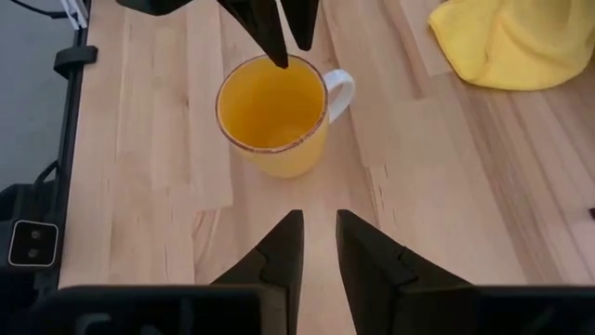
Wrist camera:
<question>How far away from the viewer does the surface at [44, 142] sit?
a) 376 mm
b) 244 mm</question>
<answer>a</answer>
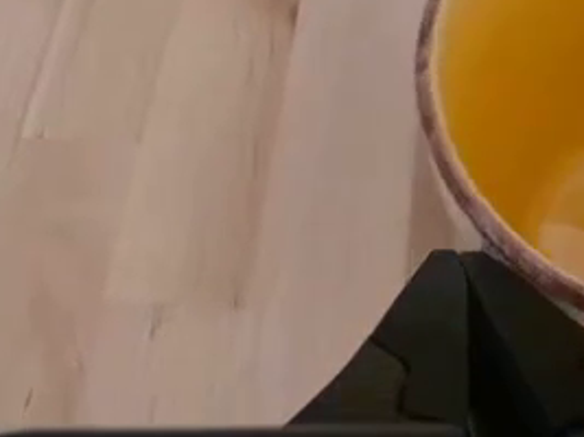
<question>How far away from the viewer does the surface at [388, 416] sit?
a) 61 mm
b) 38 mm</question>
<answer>a</answer>
